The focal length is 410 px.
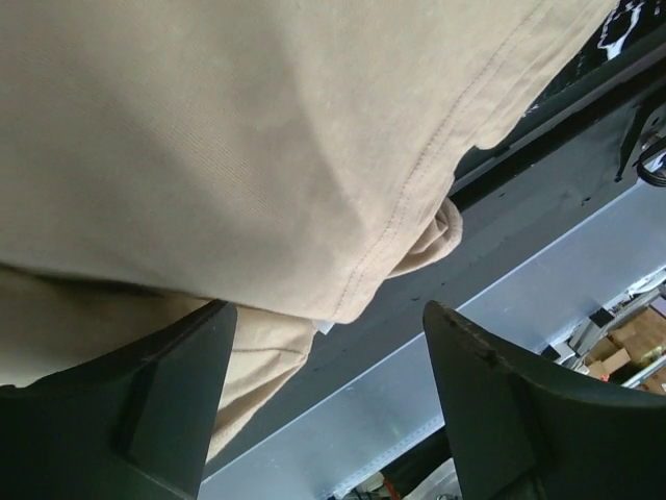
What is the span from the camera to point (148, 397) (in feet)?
0.260

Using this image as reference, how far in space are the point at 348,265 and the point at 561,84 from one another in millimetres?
146

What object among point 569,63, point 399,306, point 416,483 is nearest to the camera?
point 569,63

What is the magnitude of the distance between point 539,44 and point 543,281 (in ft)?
0.963

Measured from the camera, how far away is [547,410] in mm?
63

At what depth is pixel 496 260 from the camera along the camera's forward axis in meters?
0.311

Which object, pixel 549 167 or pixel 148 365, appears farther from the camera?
pixel 549 167

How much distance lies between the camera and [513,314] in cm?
43.5

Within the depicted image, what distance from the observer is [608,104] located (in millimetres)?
246

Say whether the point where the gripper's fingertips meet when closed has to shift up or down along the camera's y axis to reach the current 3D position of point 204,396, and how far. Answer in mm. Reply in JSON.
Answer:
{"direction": "down", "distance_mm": 21}

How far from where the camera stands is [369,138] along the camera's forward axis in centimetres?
15.3

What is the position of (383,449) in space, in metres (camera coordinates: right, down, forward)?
(0.070, 0.280, 0.579)

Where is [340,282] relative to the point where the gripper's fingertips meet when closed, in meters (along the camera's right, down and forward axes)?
(0.005, -0.006, 0.037)

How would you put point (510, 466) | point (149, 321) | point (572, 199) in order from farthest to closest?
point (572, 199) > point (149, 321) > point (510, 466)

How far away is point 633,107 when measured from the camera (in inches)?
10.08

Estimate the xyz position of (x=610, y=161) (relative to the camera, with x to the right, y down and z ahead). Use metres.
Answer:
(0.202, -0.067, 0.294)

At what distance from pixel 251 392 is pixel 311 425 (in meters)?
0.182

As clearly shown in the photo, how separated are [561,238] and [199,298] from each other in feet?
1.034

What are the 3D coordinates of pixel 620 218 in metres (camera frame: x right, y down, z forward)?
(0.281, -0.035, 0.394)

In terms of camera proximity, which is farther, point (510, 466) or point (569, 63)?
point (569, 63)

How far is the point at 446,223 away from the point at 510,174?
6.4 centimetres

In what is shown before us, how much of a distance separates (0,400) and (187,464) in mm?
65

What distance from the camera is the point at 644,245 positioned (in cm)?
51.5

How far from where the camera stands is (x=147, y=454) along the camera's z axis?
0.080 metres

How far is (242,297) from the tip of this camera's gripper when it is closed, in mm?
38

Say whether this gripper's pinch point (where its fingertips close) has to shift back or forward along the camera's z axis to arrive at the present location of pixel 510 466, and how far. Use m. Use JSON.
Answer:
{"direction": "back", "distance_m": 0.073}

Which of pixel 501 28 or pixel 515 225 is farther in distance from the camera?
pixel 515 225
